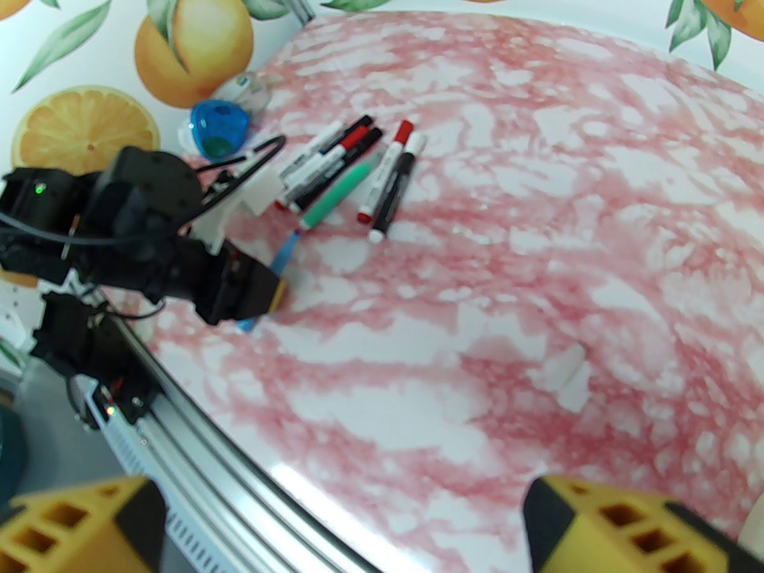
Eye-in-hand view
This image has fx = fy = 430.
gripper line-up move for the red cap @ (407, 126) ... right by 0.070 m, then up by 0.060 m
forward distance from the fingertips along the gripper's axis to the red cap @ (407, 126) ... 0.436 m
